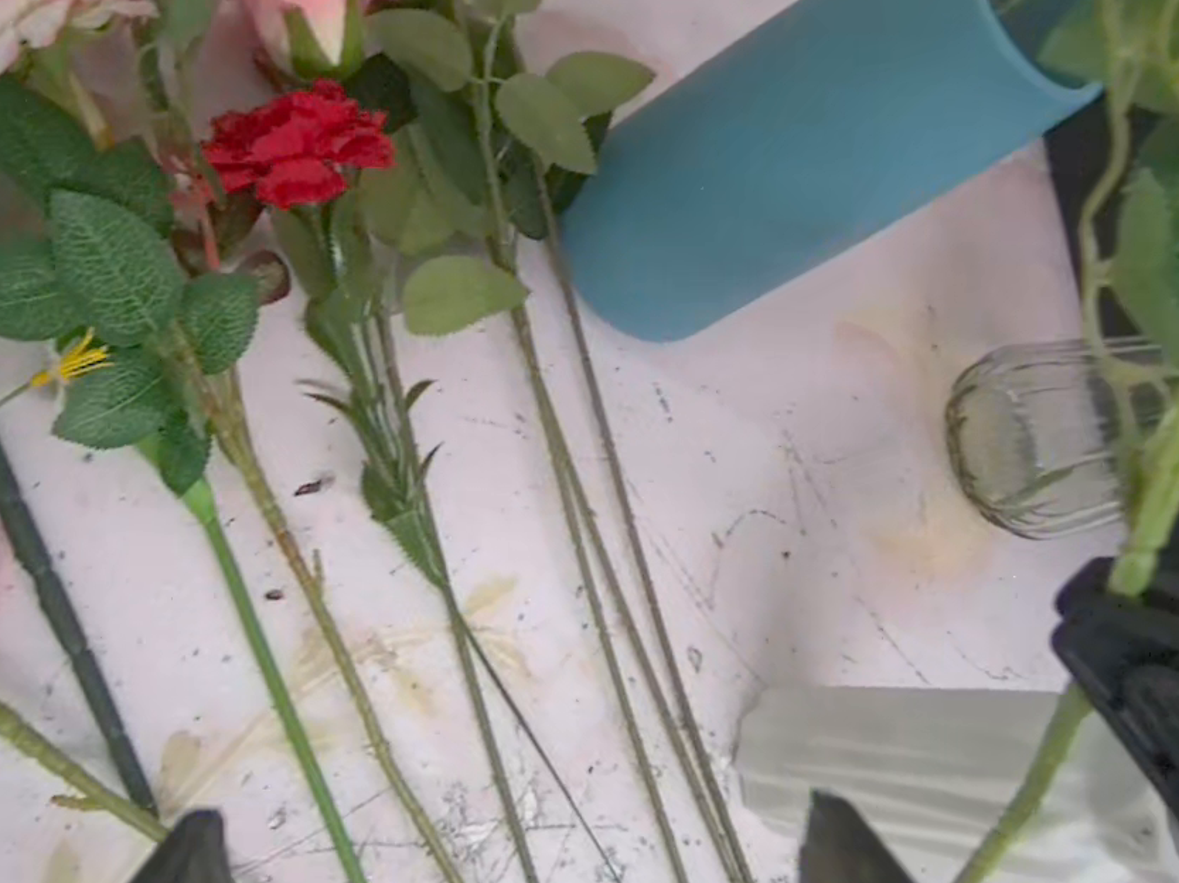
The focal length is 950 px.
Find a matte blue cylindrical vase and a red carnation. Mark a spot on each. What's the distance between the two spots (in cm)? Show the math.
Matte blue cylindrical vase: at (881, 92), depth ≈ 30.4 cm
Red carnation: at (286, 152), depth ≈ 33.1 cm
Difference across the image ≈ 19.6 cm
Depth difference = 33.1 - 30.4 = 2.7 cm
Distance = √(difference across the image² + depth difference²) = √(19.6² + 2.7²) = 19.8 cm
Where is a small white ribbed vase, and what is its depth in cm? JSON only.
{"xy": [919, 759], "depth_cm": 34.3}
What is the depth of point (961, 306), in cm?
59.4
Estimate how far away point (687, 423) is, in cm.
46.0
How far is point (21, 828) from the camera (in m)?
0.290
